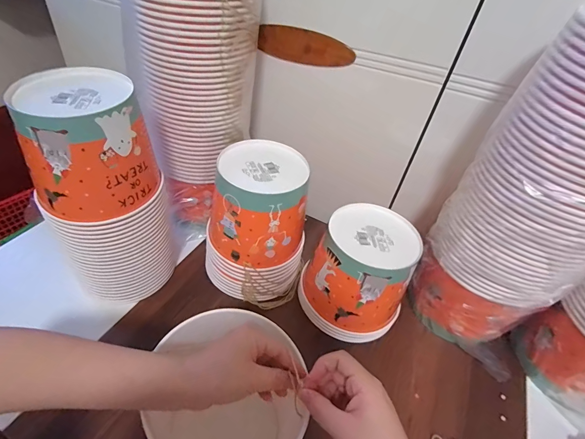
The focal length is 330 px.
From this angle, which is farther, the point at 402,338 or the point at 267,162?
the point at 402,338

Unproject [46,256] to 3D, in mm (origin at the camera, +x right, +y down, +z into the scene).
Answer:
(-475, 72, 589)

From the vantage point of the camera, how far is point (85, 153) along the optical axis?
335 mm

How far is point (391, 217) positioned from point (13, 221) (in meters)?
1.096

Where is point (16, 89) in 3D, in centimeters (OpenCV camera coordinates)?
(-31.4, -14.8, 34.4)

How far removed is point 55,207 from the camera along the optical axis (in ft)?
1.208

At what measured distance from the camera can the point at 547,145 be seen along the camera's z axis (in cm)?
34.2

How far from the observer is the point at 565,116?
1.071 ft

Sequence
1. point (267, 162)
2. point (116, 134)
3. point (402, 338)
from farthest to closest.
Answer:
point (402, 338) > point (267, 162) > point (116, 134)

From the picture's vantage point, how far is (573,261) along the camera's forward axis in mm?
395

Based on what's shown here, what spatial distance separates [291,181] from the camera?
45.5 centimetres

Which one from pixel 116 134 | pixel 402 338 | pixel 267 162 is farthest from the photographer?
pixel 402 338

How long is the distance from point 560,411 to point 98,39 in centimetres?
140.9

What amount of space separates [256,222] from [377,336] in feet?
0.891

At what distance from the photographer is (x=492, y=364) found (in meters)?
0.533

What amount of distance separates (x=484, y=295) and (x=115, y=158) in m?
0.489

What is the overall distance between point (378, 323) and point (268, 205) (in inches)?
9.98

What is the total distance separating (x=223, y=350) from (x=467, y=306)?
1.178 ft

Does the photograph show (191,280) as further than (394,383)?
Yes

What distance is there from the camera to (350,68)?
53.3cm

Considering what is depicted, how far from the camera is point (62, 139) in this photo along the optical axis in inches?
12.48

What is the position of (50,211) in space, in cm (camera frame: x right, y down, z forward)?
(-29.6, -1.0, 37.5)
